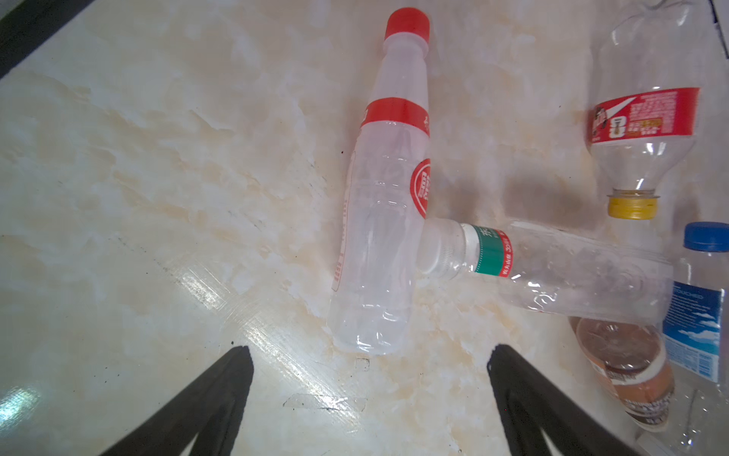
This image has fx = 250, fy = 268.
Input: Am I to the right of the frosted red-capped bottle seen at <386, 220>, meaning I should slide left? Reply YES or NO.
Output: NO.
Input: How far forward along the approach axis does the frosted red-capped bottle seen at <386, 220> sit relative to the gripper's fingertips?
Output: About 7 cm, forward only.
